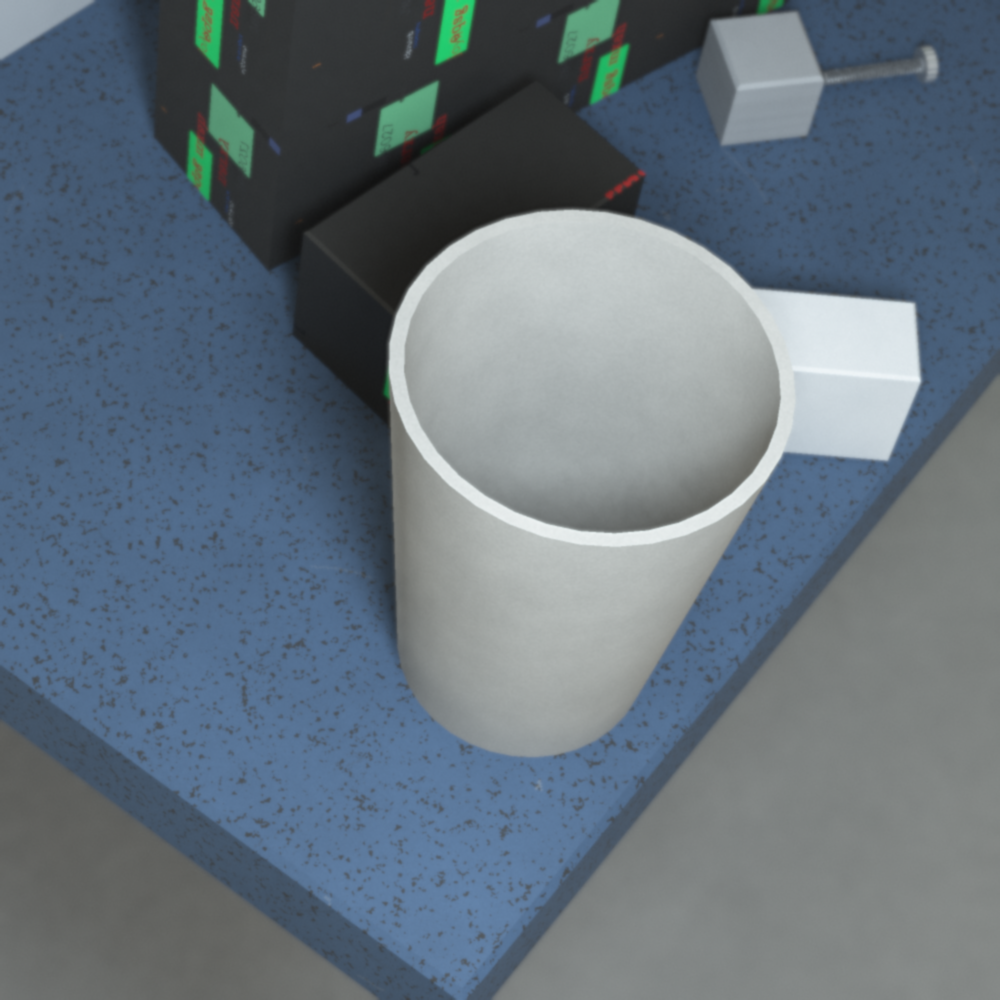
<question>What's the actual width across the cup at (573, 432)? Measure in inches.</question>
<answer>approximately 3.1 in</answer>
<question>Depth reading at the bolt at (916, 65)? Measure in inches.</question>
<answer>approximately 31.5 in</answer>
